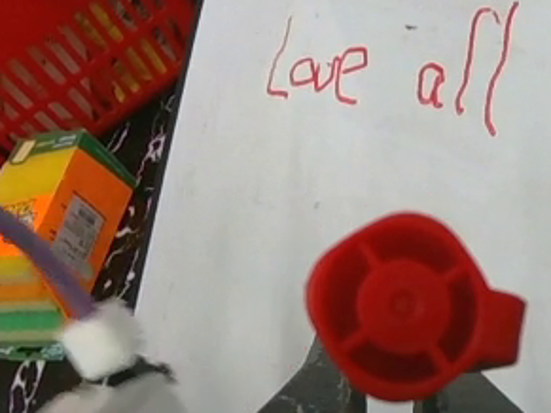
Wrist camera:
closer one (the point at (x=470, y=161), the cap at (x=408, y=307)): The cap at (x=408, y=307)
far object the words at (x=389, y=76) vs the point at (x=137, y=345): The words at (x=389, y=76)
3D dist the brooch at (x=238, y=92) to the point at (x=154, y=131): Not in this picture
